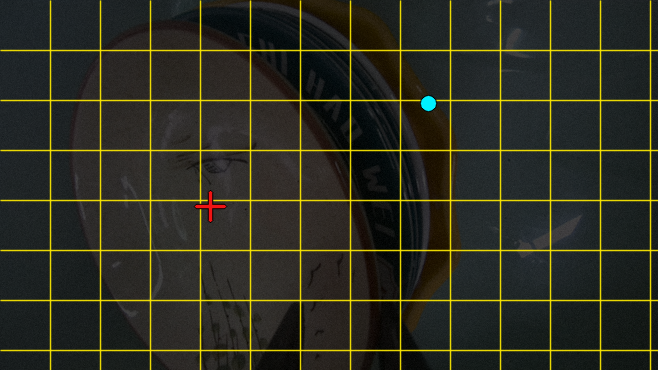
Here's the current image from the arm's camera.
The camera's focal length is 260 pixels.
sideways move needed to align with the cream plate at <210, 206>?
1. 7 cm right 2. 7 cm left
2
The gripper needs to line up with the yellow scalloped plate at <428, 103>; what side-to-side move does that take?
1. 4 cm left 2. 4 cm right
2
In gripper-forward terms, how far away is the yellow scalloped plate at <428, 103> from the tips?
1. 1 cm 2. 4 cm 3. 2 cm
2
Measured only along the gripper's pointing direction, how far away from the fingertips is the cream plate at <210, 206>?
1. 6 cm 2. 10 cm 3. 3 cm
1
